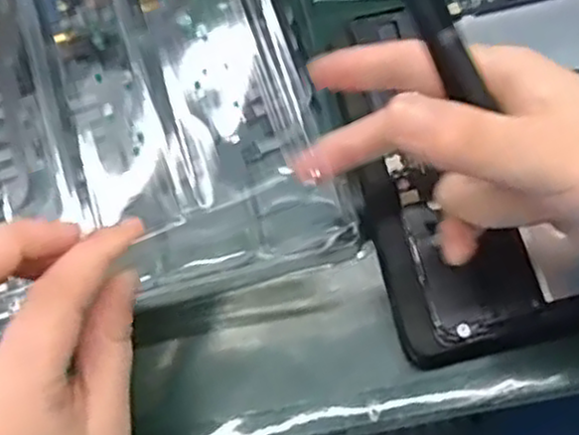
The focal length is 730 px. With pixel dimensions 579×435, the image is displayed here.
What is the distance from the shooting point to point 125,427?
26.2 centimetres

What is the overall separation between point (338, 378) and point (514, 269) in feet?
0.279

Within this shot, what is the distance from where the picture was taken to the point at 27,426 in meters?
0.225

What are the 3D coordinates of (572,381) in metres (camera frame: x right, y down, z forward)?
(0.117, 0.067, 0.305)

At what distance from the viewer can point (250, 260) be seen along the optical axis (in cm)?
32.7

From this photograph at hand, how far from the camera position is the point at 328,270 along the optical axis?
323 mm

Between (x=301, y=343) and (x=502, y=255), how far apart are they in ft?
0.302

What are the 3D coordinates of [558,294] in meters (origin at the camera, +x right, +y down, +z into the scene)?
(0.106, 0.030, 0.288)

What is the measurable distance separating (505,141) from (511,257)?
10.7 cm

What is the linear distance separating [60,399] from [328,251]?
0.131m

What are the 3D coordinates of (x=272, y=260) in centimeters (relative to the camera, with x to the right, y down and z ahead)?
(-0.7, 1.8, 32.7)

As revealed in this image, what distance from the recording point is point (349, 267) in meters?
0.321

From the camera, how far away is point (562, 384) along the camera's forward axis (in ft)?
0.995

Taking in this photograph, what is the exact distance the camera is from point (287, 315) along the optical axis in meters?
0.323

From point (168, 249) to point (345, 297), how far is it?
0.079m

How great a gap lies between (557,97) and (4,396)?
0.594 ft

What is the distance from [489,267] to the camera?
0.288 m

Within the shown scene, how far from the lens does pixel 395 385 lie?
306 millimetres
